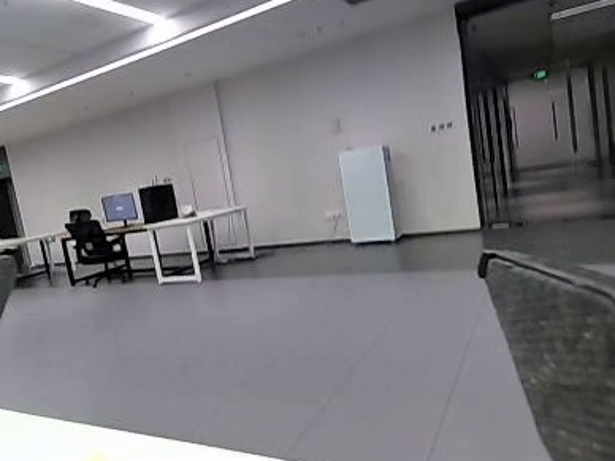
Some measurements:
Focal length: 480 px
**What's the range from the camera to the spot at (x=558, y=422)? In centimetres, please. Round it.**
roughly 10 centimetres

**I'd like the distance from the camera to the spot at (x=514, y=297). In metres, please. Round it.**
roughly 0.11 metres

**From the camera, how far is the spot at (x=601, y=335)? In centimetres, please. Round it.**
roughly 9 centimetres

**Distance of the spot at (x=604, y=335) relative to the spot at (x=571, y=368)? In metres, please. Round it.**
roughly 0.01 metres

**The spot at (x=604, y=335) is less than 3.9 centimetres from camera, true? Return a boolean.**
false

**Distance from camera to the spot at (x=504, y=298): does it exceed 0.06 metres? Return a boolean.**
true

